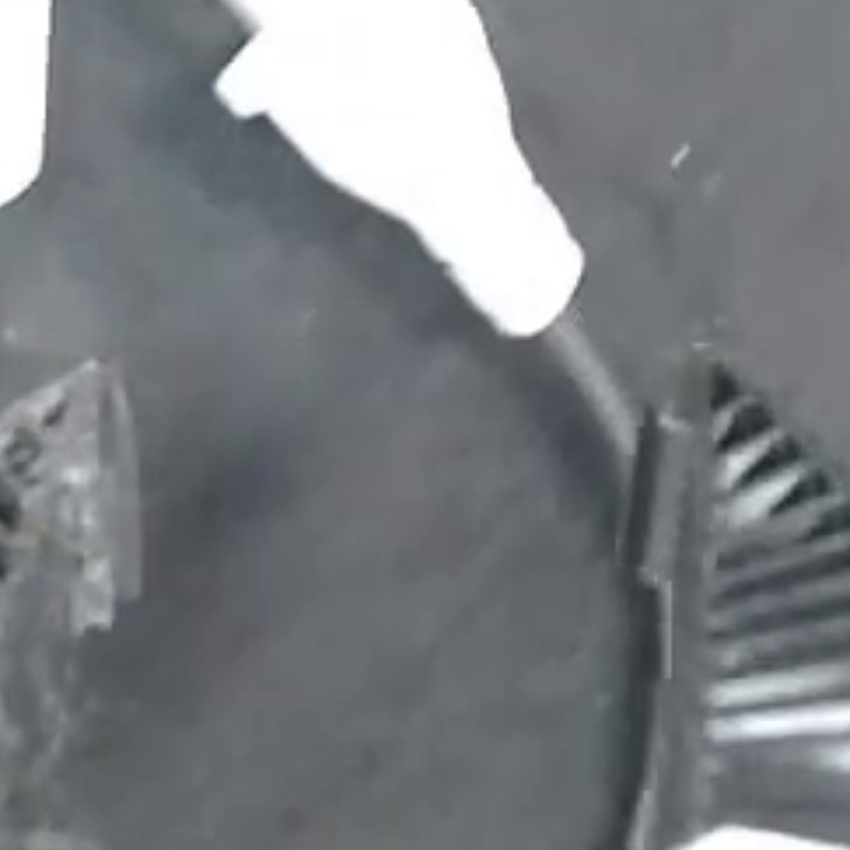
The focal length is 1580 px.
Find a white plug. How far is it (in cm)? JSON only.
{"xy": [369, 64], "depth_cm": 14.2}
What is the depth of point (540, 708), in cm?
18.5
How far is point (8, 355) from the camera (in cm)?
15.4
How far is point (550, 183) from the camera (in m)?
0.16
